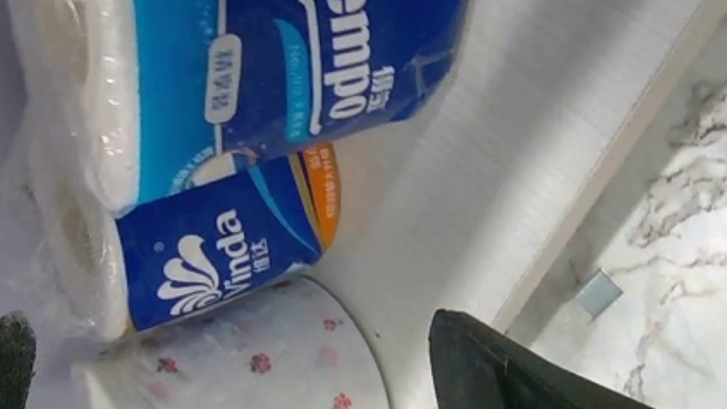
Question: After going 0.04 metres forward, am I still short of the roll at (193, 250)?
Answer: Yes

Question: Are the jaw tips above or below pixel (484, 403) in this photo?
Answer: Above

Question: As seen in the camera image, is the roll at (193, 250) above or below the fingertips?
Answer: Above

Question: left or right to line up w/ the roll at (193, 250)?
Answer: Left

